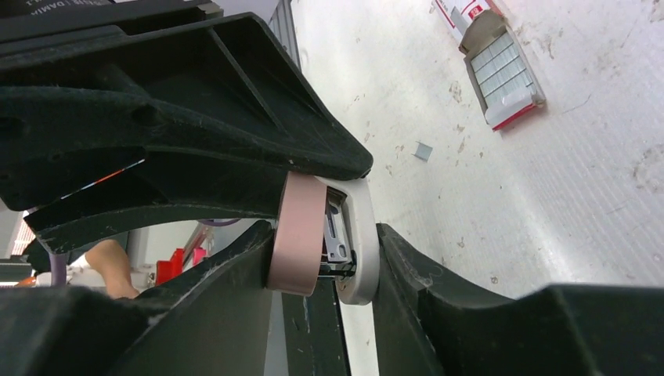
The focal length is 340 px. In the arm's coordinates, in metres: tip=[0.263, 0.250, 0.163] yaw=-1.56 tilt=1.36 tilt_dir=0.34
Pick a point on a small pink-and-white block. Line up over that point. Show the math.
Small pink-and-white block: pixel (297, 235)
Where the gripper would land: (517, 251)
Error right in the image ≈ 0.025 m, ignoring height (the point only appears left of the landing spot because of the viewpoint)
Error up in the image ≈ -0.009 m, ignoring height (the point only appears above the landing spot because of the viewpoint)
Image right, in the arm's axes = (cos(yaw), sin(yaw)) = (cos(-1.56), sin(-1.56)) = (0.011, -1.000)
Image up, in the arm's axes = (-sin(yaw), cos(yaw)) = (1.000, 0.011)
Move = error right × image right + error up × image up = 0.025 × (0.011, -1.000) + (-0.009) × (1.000, 0.011) = (-0.009, -0.025) m
New position = tip + move = (0.263, 0.250) + (-0.009, -0.025) = (0.254, 0.225) m
Length of the move = √((-0.009)² + (-0.025)²) = 0.027 m
Lined up to begin with (within 0.02 m)? 0.027 ≥ 0.02, so no
